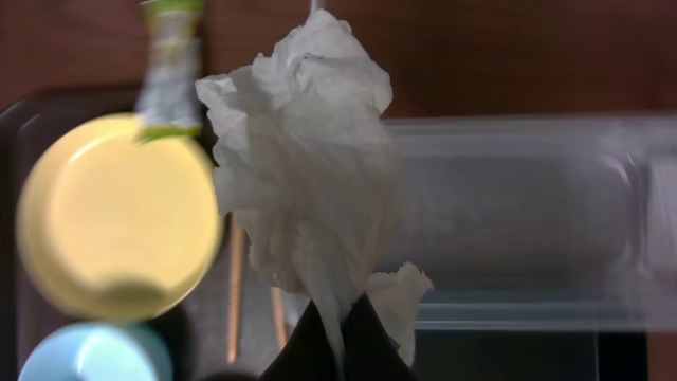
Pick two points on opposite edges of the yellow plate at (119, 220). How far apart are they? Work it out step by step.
Physical size ≈ 18.6 cm
Edge pixels: (99, 118), (135, 320)
Size in the image = √((135 − 99)² + (320 − 118)²) = 205 px
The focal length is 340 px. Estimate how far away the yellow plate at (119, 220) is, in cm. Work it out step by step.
Distance from the camera = focal length × physical size ÷ size in the image = 340 × 18.6 ÷ 205 = 30.8 cm
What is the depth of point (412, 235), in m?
0.316
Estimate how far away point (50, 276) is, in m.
0.313
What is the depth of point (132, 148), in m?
0.321
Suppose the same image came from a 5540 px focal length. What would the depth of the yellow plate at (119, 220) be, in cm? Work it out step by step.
Distance from the camera = focal length × physical size ÷ size in the image = 5540 × 18.6 ÷ 205 = 502.7 cm
